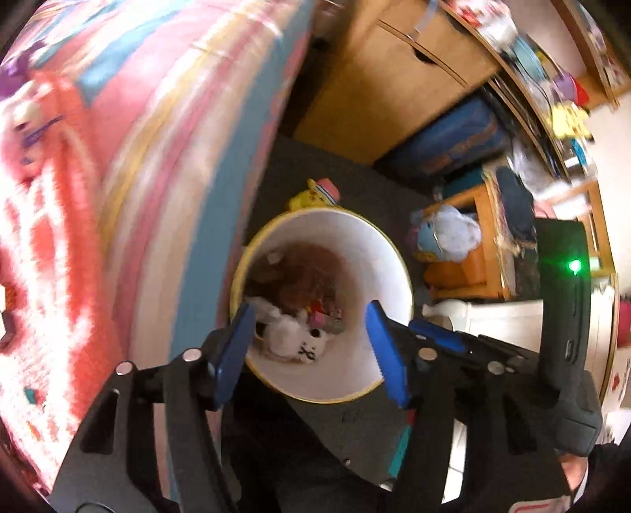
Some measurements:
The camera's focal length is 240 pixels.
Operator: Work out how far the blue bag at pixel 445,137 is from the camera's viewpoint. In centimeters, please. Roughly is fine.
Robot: Depth: 67 centimeters.
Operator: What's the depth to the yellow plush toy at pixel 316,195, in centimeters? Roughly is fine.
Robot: The camera is 79 centimeters from the yellow plush toy at pixel 316,195.
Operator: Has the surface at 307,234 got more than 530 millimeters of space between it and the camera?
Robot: no
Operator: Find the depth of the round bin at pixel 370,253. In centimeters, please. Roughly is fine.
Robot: I'd estimate 37 centimeters.
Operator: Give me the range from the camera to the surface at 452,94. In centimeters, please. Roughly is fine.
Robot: Roughly 52 centimeters.
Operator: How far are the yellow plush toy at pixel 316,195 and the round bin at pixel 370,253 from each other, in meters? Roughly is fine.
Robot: About 0.47 meters.
